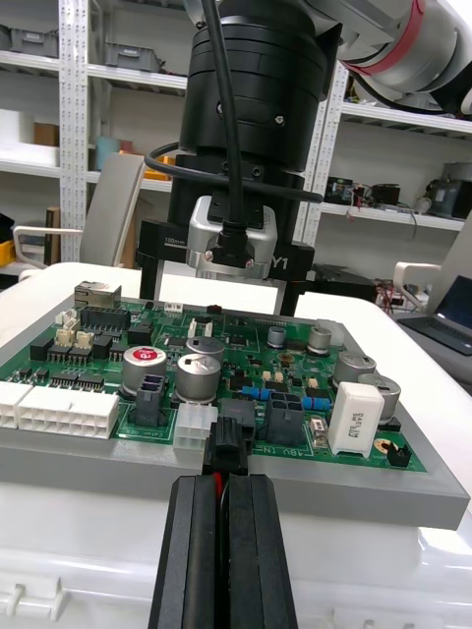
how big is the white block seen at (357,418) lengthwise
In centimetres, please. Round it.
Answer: 3 centimetres.
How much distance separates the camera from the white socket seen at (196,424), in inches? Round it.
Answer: 5 inches.
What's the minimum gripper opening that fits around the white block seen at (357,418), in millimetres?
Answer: 17 millimetres.
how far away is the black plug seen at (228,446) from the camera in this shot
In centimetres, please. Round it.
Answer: 11 centimetres.
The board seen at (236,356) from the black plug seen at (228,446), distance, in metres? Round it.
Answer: 0.10 metres.
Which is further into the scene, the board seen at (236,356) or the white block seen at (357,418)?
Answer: The board.
